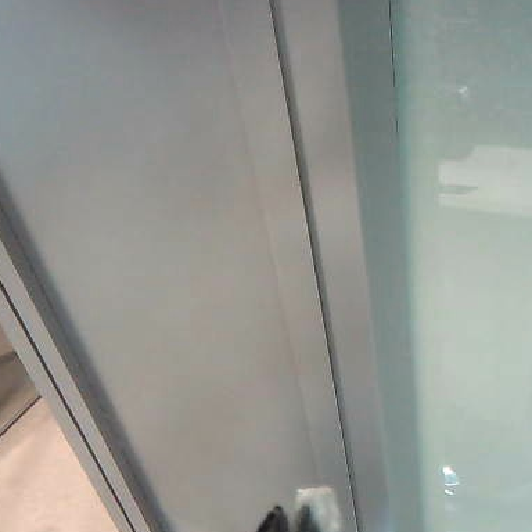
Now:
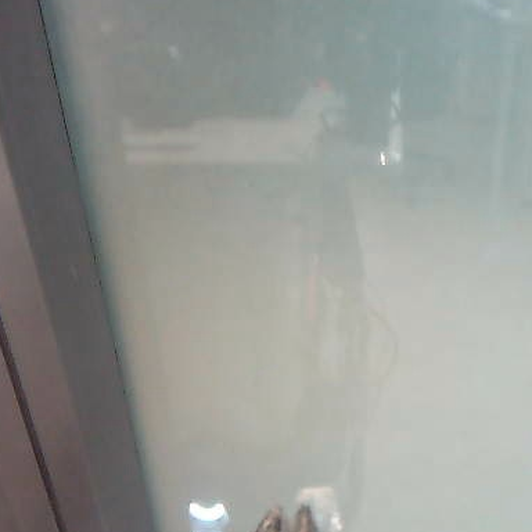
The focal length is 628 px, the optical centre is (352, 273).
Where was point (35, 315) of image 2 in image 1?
[380, 497]
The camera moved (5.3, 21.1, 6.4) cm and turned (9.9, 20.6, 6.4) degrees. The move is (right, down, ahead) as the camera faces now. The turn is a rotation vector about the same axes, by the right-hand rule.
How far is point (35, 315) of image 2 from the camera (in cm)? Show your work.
Same point in image 1: (380, 497)
Lens distortion: small
With the camera's turn undone = (380, 497) rotated by (-9.9, -20.6, -6.4) degrees = (175, 652)
Shift in y = 652 − 315 = 337 px
Pixels from centre = 652 − 273 = 379 px
Depth = (focal length × move down − pixels from centre × move ahead) ÷ shift = (628 × 21.1 − 379 × 6.4) ÷ 337 = (13250.8 − 2425.6) ÷ 337 = 10825.2 ÷ 337 = 32.1 cm
